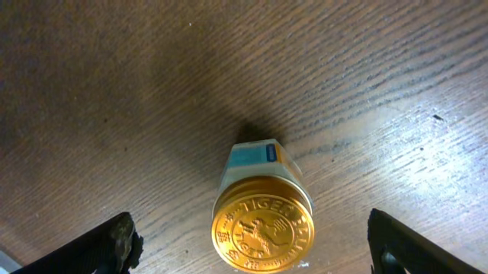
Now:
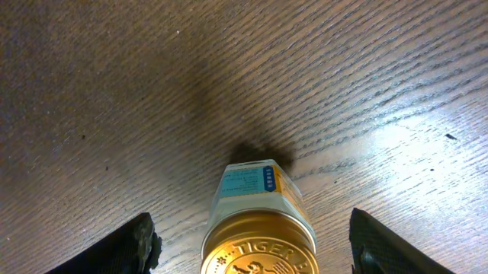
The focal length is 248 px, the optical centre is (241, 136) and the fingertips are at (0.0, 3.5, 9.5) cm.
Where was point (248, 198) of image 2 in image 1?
[252, 167]
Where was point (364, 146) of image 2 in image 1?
[358, 127]
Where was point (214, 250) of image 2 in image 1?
[223, 207]
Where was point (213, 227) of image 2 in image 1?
[222, 191]
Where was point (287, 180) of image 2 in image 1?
[287, 157]
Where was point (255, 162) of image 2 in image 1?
[258, 141]
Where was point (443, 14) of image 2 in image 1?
[426, 4]
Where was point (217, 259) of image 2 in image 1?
[226, 215]
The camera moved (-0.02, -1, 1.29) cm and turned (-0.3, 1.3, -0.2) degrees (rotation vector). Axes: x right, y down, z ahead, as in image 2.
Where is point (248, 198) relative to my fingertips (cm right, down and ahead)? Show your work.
Same point in image 1: (252, 167)
Lens distortion: small
With the camera's turn undone = (252, 167) rotated by (0.3, -1.3, 0.2) degrees = (246, 166)
Disparity in y = 166 − 198 = -32 px
Pixels from centre = 166 − 136 = 30 px
Depth = (focal length × move down − pixels from centre × move ahead) ÷ disparity = (248 × (-1) − 30 × 1.29) ÷ (-32) = (-248 − 38.7) ÷ (-32) = -286.7 ÷ (-32) = 9.0 cm
Right of the camera = (x − centre x) × depth ÷ focal length = (248 − 241) × 9.0 ÷ 248 = 0.3 cm
Down from the camera = (y − centre y) × depth ÷ focal length = (198 − 136) × 9.0 ÷ 248 = 2.2 cm
From the fingertips = (right, down, depth) − fingertips = (0.3, 2.2, 9.0) − (0.0, 3.5, 9.5) = (0.3, -1.3, -0.5) cm
Would closing now pinch that exact spot? maybe
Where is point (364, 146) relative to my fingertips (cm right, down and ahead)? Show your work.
Same point in image 1: (358, 127)
Lens distortion: small
With the camera's turn undone = (358, 127) rotated by (0.3, -1.3, 0.2) degrees = (351, 126)
Disparity in y = 126 − 146 = -20 px
Pixels from centre = 126 − 136 = -10 px
Depth = (focal length × move down − pixels from centre × move ahead) ÷ disparity = (248 × (-1) − (-10) × 1.29) ÷ (-20) = (-248 − (-12.9)) ÷ (-20) = -235.1 ÷ (-20) = 11.8 cm
Right of the camera = (x − centre x) × depth ÷ focal length = (364 − 241) × 11.8 ÷ 248 = 5.9 cm
Down from the camera = (y − centre y) × depth ÷ focal length = (146 − 136) × 11.8 ÷ 248 = 0.5 cm
From the fingertips = (right, down, depth) − fingertips = (5.9, 0.5, 11.8) − (0.0, 3.5, 9.5) = (5.9, -3.0, 2.3) cm
Would closing now pinch that exact spot? no
